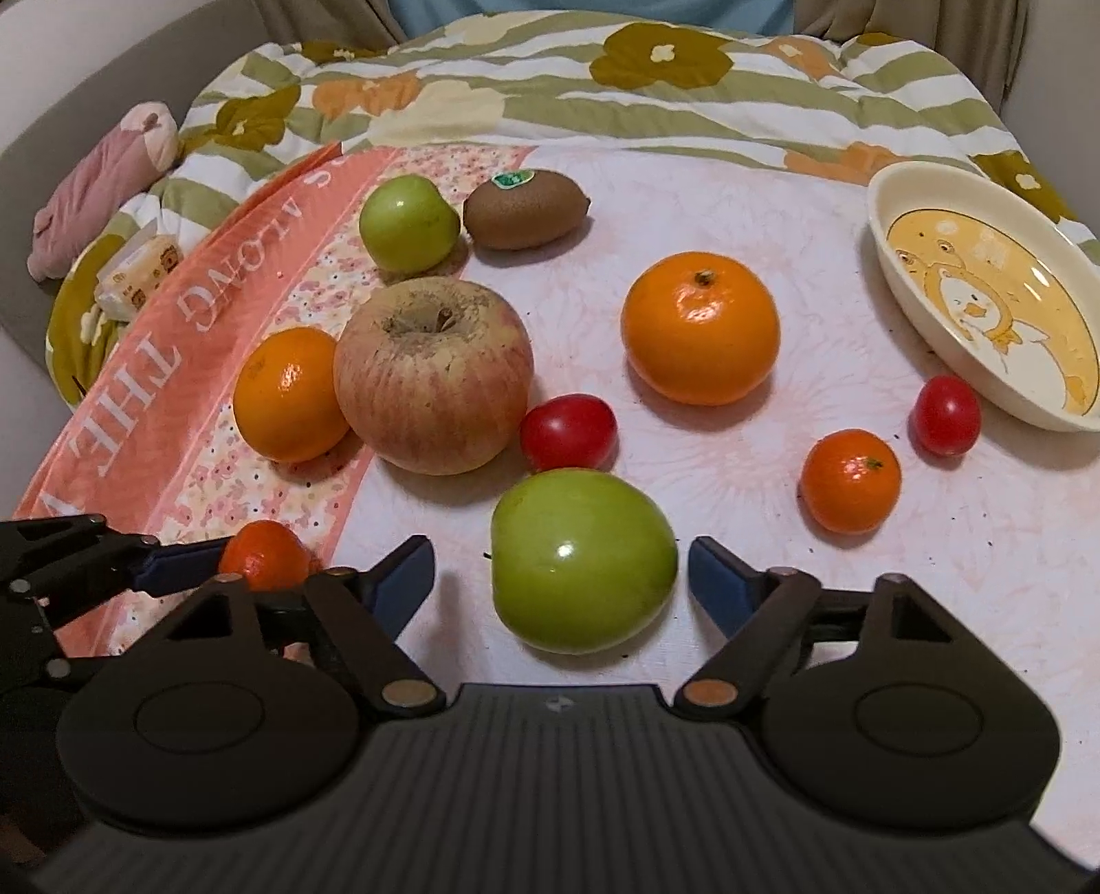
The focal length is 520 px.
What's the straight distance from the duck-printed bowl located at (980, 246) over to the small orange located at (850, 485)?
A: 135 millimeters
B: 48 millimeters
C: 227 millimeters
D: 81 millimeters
C
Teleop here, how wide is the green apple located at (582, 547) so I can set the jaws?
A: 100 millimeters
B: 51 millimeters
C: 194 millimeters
B
